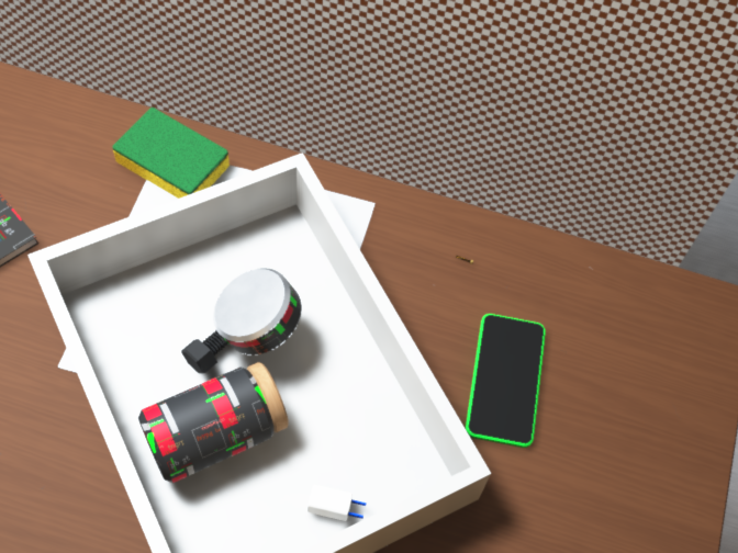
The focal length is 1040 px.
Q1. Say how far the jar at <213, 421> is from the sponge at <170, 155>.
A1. Estimated: 13.6 in.

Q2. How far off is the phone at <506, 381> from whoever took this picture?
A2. Around 42.4 in.

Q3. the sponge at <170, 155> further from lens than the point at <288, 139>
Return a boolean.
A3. False

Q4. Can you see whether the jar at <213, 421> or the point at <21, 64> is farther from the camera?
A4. Looks like the point at <21, 64>.

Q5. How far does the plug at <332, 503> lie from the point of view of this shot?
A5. Somewhere near 38.6 in.

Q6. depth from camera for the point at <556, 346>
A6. About 43.7 in from the camera.

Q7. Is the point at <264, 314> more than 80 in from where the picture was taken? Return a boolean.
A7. False

